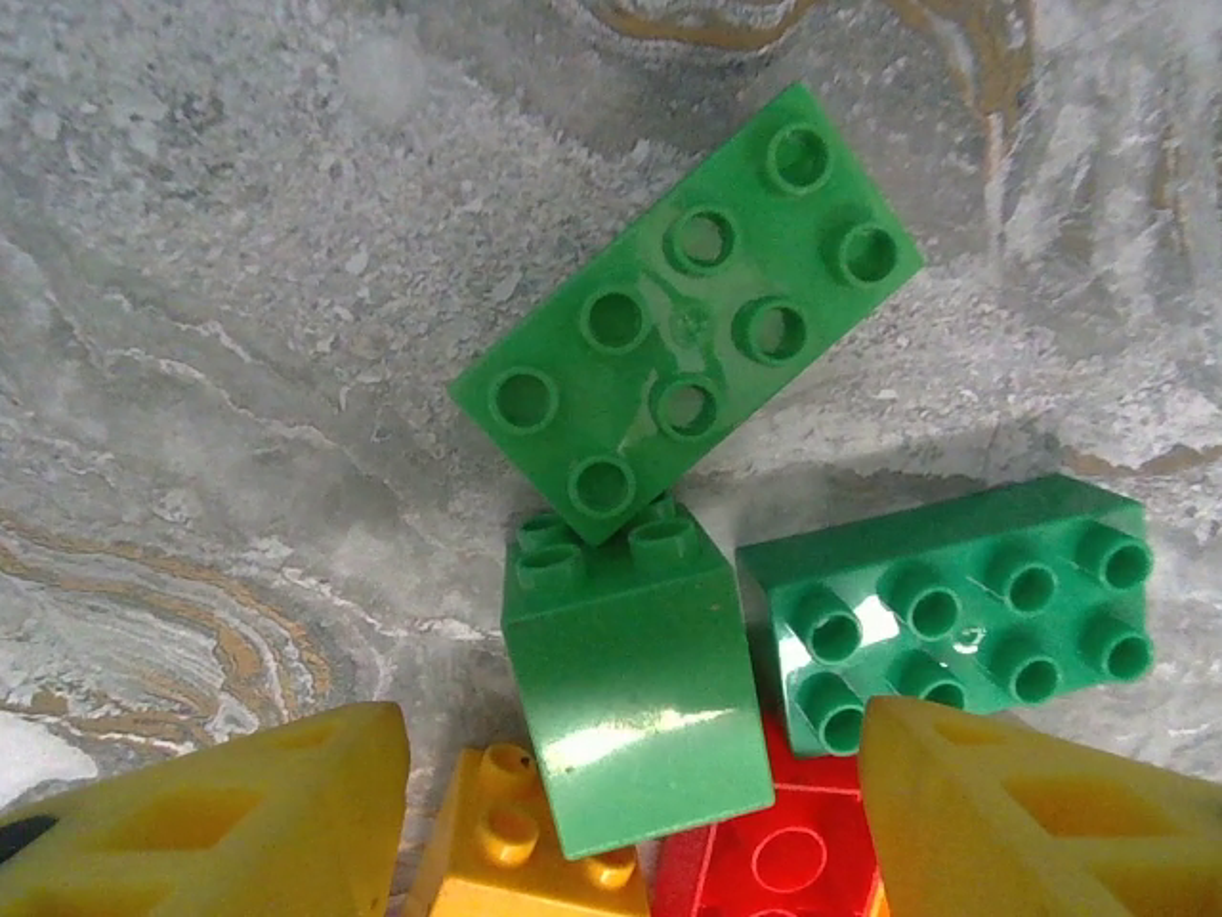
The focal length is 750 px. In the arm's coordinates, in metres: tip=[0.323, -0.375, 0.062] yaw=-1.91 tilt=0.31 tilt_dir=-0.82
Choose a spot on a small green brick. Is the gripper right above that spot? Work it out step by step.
Small green brick: pixel (625, 639)
Where the gripper would land: (621, 706)
Error right in the image ≈ 0.001 m
Error up in the image ≈ 0.010 m
Image right, in the arm's axes = (cos(yaw), sin(yaw)) = (cos(-1.91), sin(-1.91)) = (-0.333, -0.943)
Image up, in the arm's axes = (-sin(yaw), cos(yaw)) = (0.943, -0.333)
Move = error right × image right + error up × image up = 0.001 × (-0.333, -0.943) + 0.010 × (0.943, -0.333) = (0.009, -0.004) m
New position = tip + move = (0.323, -0.375) + (0.009, -0.004) = (0.332, -0.379) m
Distance to move = √(0.009² + (-0.004)²) = 0.010 m
Lined up (within 0.02 m)? 0.010 < 0.02, so yes
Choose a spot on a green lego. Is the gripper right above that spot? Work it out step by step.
Green lego: pixel (774, 247)
Where the gripper would land: (621, 706)
Error right in the image ≈ 0.023 m
Error up in the image ≈ 0.061 m
Image right, in the arm's axes = (cos(yaw), sin(yaw)) = (cos(-1.91), sin(-1.91)) = (-0.333, -0.943)
Image up, in the arm's axes = (-sin(yaw), cos(yaw)) = (0.943, -0.333)
Move = error right × image right + error up × image up = 0.023 × (-0.333, -0.943) + 0.061 × (0.943, -0.333) = (0.050, -0.042) m
New position = tip + move = (0.323, -0.375) + (0.050, -0.042) = (0.373, -0.417) m
Distance to move = √(0.050² + (-0.042)²) = 0.065 m
Lined up (within 0.02 m)? 0.065 ≥ 0.02, so no
